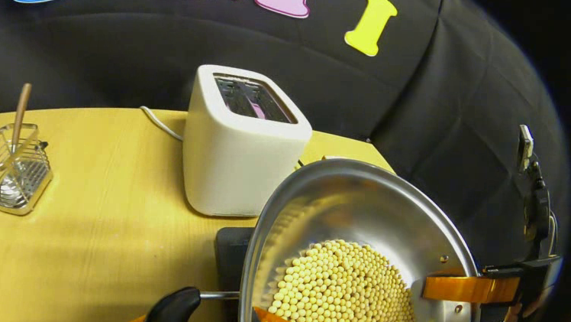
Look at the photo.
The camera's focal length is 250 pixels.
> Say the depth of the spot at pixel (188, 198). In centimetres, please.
30.6 centimetres, roughly.
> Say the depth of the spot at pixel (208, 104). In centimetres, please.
I'd say 24.2 centimetres.
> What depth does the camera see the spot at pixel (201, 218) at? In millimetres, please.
Close to 314 millimetres.
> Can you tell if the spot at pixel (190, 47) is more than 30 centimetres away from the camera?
yep
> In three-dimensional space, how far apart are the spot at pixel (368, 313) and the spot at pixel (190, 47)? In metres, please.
It's about 0.663 metres.
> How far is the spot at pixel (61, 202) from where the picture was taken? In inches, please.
The spot at pixel (61, 202) sits about 9.0 inches away.
